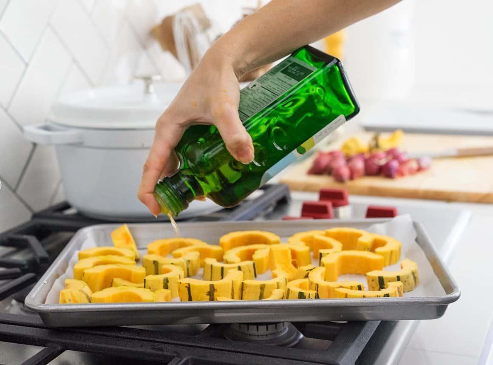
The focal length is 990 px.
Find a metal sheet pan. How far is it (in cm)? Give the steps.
Pixel: (235, 308)
Opposite edges: (34, 287), (457, 287)
Apparent span = 457 − 34 = 423 px
Physical span ≈ 44.4 cm
Depth = focal length × physical span / apparent span = 990 × 44.4 / 423 = 103.9 cm
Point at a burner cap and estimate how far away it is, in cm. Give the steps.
Pixel: (264, 333)
Opposite edges: (224, 331), (302, 336)
Apparent span = √((302 − 224)² + (336 − 331)²) = 78 px
Physical span ≈ 8.5 cm
Depth = focal length × physical span / apparent span = 990 × 8.5 / 78 = 107.9 cm
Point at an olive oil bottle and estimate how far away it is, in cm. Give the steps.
Pixel: (270, 127)
Opposite edges: (162, 209), (344, 70)
Apparent span = √((344 − 162)² + (209 − 70)²) = 229 px
Physical span ≈ 25.4 cm
Depth = focal length × physical span / apparent span = 990 × 25.4 / 229 = 109.8 cm
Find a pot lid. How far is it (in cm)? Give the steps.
Pixel: (116, 105)
Opposite edges: (48, 116), (177, 93)
Apparent span = √((177 − 48)² + (116 − 93)²) = 131 px
Physical span ≈ 18.8 cm
Depth = focal length × physical span / apparent span = 990 × 18.8 / 131 = 142.1 cm
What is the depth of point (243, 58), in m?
1.088
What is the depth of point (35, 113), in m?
1.534
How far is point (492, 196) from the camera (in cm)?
175.0
